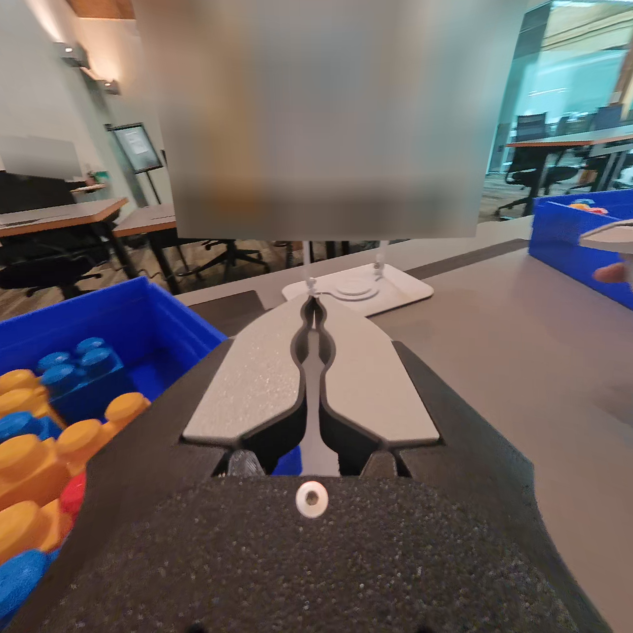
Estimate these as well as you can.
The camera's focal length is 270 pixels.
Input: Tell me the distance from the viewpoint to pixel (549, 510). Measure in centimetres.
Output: Its depth is about 17.8 centimetres.
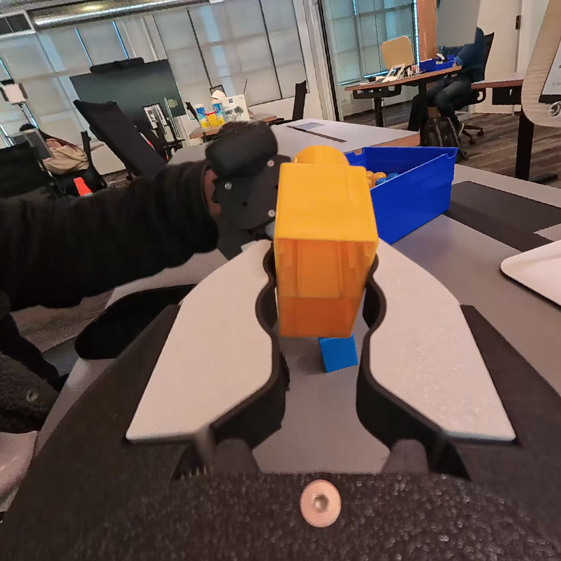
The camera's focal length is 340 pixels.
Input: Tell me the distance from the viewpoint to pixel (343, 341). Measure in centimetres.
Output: Its depth is about 29.7 centimetres.
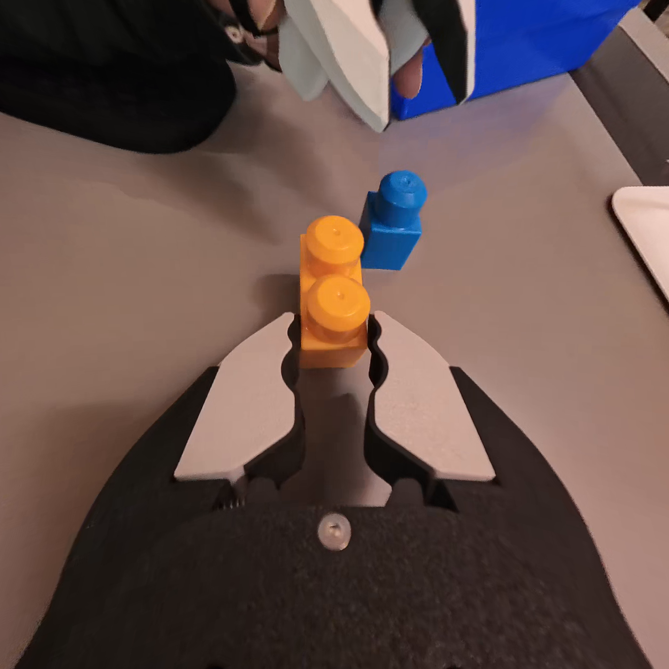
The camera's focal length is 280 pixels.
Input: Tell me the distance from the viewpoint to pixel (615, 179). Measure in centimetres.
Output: Its depth is about 26.4 centimetres.
